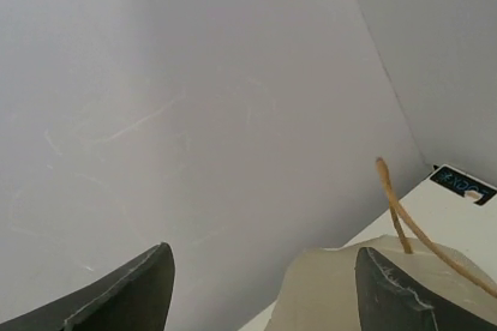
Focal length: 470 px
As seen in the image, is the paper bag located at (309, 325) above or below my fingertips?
In the image, the paper bag located at (309, 325) is below the fingertips.
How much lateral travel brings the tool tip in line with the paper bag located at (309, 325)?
Around 0.025m to the right.
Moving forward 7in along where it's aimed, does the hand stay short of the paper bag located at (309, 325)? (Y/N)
N.
